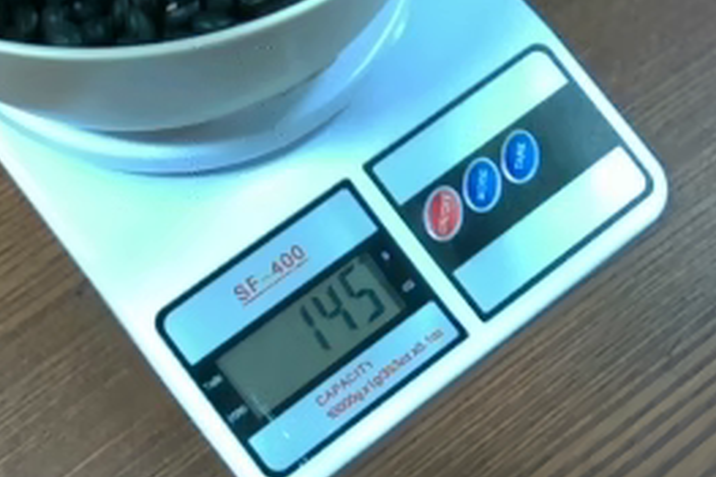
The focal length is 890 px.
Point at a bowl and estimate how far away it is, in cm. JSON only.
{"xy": [151, 85], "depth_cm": 18.0}
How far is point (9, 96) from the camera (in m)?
0.192
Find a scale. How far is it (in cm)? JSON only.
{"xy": [325, 241], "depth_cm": 24.5}
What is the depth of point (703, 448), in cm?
25.6
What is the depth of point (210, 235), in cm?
24.3
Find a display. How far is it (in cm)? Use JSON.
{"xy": [344, 312], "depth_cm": 24.2}
